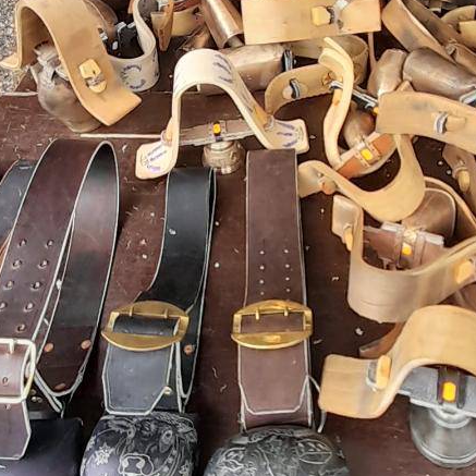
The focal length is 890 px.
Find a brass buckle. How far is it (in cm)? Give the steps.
Pixel: (146, 338)
Edge pixels: (101, 333), (190, 319)
Apparent size = √((190 - 101)² + (333 - 319)²) = 90 px
Actual size ≈ 11.1 cm
Distance = focal length · actual size / apparent size = 890 · 11.1 / 90 = 109.8 cm
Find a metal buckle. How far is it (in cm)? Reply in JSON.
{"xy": [11, 352], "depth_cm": 104.3}
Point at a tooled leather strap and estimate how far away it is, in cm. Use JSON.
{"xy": [41, 300], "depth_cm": 123.2}
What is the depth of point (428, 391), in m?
1.03
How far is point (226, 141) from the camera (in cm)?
145.6
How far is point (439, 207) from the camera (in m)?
1.30
